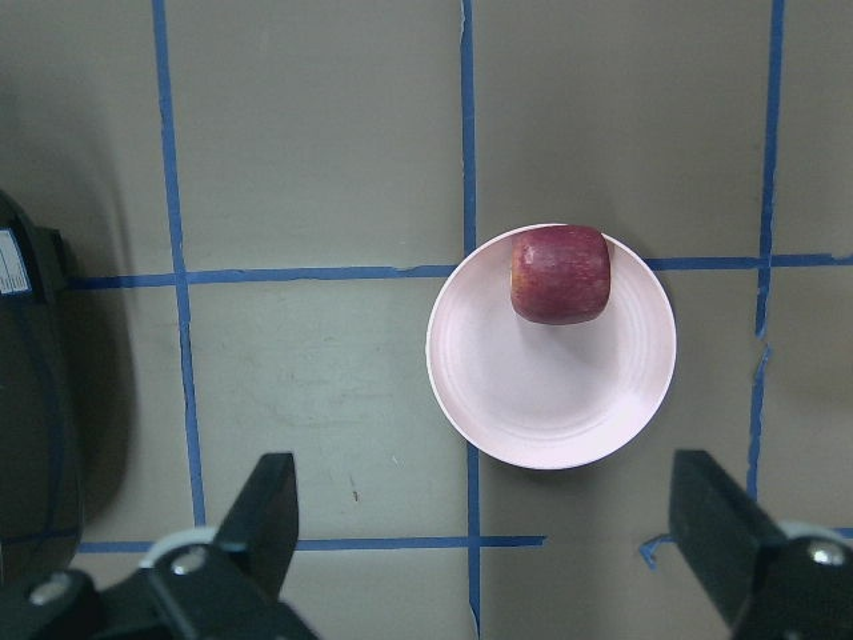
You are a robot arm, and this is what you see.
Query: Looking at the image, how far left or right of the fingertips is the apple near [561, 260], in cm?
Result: right: 7 cm
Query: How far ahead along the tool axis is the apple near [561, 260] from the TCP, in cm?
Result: roughly 29 cm
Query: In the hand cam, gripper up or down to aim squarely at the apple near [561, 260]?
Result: up
